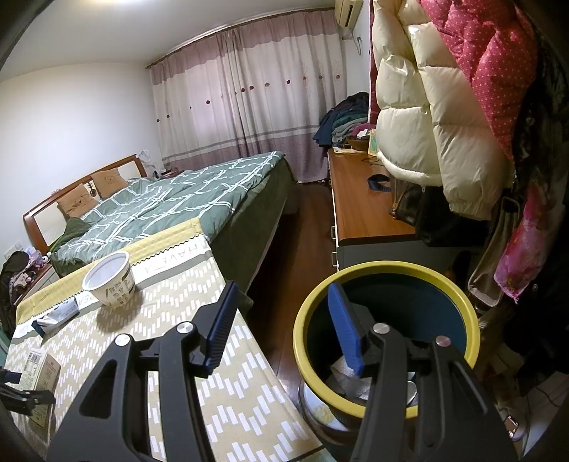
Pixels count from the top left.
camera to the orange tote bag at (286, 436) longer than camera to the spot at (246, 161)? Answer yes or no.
no orange tote bag in view

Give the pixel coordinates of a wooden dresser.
(359, 206)

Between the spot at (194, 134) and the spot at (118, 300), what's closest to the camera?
the spot at (118, 300)

